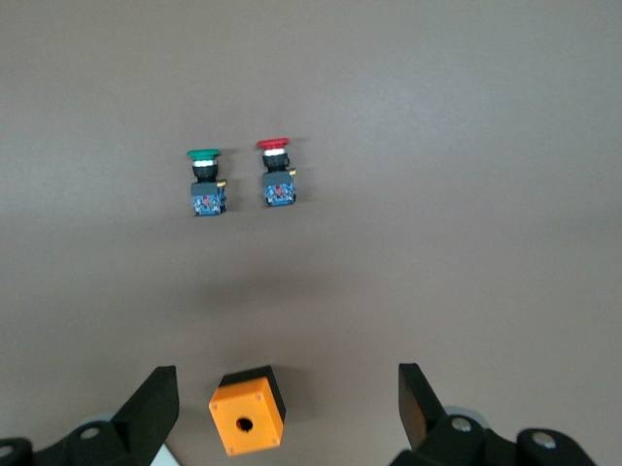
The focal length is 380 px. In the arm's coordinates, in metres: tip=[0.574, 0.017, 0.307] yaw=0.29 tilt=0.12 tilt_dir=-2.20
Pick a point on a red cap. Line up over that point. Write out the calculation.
Red cap: pixel (266, 145)
Where the gripper would land: (325, 235)
Offset right in the image: about -0.064 m
Offset up in the image: about 0.111 m
Image right, in the arm's axes = (cos(yaw), sin(yaw)) = (cos(0.29), sin(0.29)) = (0.958, 0.286)
Image up, in the arm's axes = (-sin(yaw), cos(yaw)) = (-0.286, 0.958)
Move = offset right * image right + offset up * image up = -0.064 * (0.958, 0.286) + 0.111 * (-0.286, 0.958) = (-0.093, 0.088) m
Target = tip + move = (0.574, 0.017) + (-0.093, 0.088) = (0.481, 0.105) m
Length of the move = sqrt((-0.093)^2 + 0.088^2) = 0.128 m
Lined up to begin with (within 0.02 m)? 0.128 >= 0.02, so no
